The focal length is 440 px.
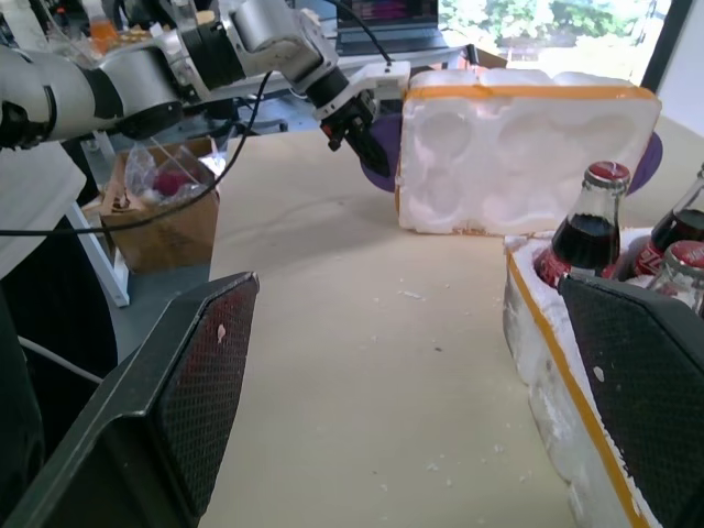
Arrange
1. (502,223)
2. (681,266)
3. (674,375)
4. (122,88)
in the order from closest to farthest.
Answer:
1. (674,375)
2. (681,266)
3. (122,88)
4. (502,223)

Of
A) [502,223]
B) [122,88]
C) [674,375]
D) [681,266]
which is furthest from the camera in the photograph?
[502,223]

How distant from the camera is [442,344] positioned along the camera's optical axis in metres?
0.418

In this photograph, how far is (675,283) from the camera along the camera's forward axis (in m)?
0.225

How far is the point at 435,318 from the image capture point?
0.448 meters

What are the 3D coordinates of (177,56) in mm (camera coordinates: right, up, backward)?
(-155, 189, -394)

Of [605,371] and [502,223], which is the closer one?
[605,371]

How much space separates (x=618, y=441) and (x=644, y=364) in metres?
0.017

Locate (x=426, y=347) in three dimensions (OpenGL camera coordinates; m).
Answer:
(0.076, -0.081, -0.418)

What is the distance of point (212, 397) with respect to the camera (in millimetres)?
72

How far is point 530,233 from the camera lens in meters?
0.530

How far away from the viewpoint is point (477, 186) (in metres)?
0.498

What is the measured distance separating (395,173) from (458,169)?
84 mm

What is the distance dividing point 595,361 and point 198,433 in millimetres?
76

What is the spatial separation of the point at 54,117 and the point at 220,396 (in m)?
0.367

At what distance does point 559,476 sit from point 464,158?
12.57 inches

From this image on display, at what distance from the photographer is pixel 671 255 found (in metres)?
0.225

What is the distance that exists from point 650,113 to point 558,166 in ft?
0.316

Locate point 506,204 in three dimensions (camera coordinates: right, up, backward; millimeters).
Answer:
(188, 70, -510)

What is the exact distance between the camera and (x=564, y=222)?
0.320 m

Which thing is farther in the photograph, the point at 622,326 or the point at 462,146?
the point at 462,146

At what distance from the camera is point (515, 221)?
522mm

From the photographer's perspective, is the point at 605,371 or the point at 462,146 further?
the point at 462,146
